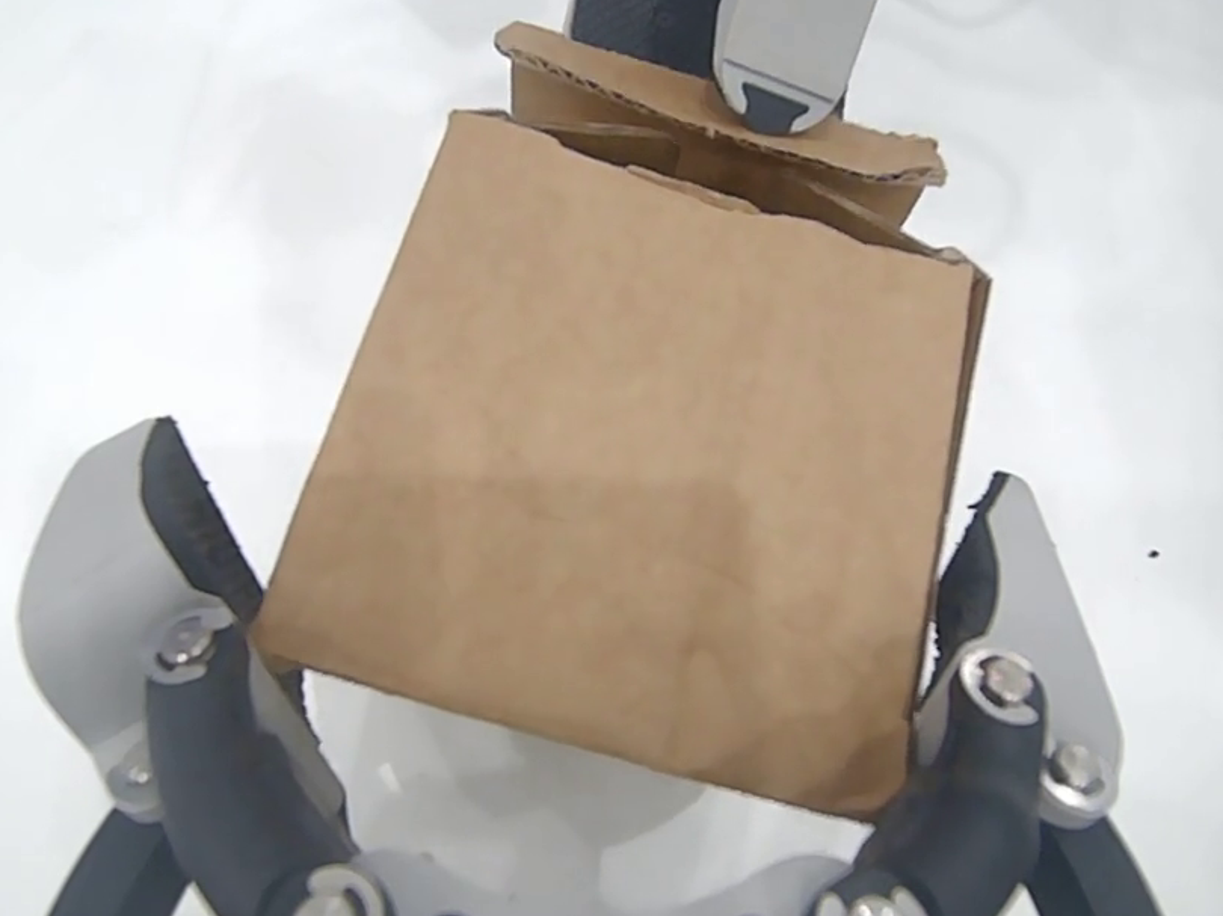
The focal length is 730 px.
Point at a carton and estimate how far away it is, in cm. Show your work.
Position in the image: (637, 485)
Opposite edges: (365, 333), (947, 500)
Span in pixels = √((947 − 365)² + (500 − 333)²) = 605 px
Actual span ≈ 8.0 cm
Distance = focal length × actual span / span in pixels = 730 × 8.0 / 605 = 9.7 cm
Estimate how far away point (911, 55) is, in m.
0.224
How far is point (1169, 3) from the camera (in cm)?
24.4
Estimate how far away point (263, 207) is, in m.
0.187
